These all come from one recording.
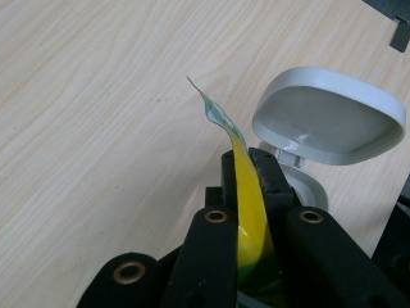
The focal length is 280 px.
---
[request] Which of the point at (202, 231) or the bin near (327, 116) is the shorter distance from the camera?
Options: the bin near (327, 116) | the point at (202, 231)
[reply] the point at (202, 231)
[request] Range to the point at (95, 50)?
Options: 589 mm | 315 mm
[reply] 315 mm
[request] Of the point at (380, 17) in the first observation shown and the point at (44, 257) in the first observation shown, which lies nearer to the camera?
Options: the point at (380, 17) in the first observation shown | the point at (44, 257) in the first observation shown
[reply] the point at (44, 257) in the first observation shown
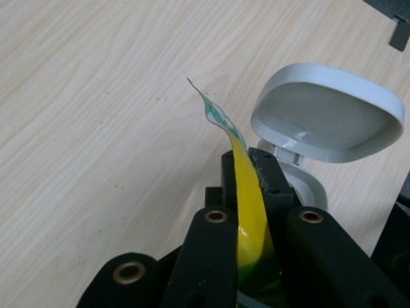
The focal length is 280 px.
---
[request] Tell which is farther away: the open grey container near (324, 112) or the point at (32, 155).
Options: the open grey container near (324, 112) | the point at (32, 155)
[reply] the point at (32, 155)
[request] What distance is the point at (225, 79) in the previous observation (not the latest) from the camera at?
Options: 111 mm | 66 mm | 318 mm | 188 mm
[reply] 318 mm
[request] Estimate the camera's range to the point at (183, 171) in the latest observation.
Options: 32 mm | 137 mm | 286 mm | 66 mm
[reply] 286 mm
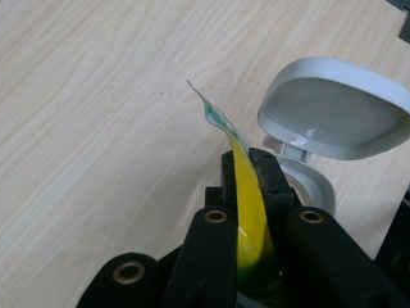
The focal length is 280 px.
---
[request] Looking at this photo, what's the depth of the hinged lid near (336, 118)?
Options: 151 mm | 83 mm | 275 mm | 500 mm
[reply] 151 mm
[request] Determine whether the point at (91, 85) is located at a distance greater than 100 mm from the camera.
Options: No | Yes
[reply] Yes
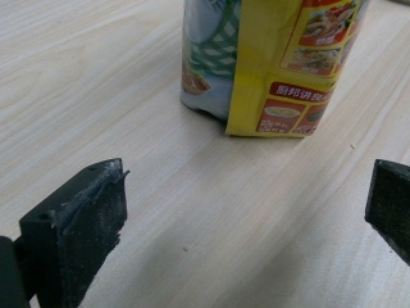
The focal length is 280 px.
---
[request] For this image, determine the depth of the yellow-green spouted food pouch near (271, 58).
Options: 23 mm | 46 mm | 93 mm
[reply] 93 mm
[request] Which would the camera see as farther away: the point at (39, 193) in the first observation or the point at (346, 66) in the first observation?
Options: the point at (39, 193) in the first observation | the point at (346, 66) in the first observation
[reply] the point at (346, 66) in the first observation
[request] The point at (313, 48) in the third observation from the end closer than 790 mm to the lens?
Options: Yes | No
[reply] Yes
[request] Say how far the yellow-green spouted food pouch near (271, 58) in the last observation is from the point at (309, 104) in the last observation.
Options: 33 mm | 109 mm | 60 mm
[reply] 33 mm
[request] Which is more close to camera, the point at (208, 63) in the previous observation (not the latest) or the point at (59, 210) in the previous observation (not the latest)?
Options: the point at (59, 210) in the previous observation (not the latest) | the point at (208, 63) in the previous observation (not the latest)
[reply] the point at (59, 210) in the previous observation (not the latest)
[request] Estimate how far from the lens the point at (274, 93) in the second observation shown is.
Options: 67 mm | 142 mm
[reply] 142 mm
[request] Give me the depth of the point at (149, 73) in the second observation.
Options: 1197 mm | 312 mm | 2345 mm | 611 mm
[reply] 312 mm
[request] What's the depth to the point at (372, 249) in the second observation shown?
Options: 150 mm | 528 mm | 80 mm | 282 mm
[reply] 282 mm
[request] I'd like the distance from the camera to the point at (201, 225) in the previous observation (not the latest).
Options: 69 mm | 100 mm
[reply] 69 mm
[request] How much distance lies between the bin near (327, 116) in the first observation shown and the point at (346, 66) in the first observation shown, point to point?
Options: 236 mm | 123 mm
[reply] 236 mm
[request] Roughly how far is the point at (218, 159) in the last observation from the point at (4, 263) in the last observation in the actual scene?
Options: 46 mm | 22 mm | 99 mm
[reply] 99 mm
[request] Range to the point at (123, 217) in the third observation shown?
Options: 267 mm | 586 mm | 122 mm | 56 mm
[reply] 267 mm
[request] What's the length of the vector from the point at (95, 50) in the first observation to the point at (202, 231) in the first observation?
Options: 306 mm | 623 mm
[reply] 306 mm
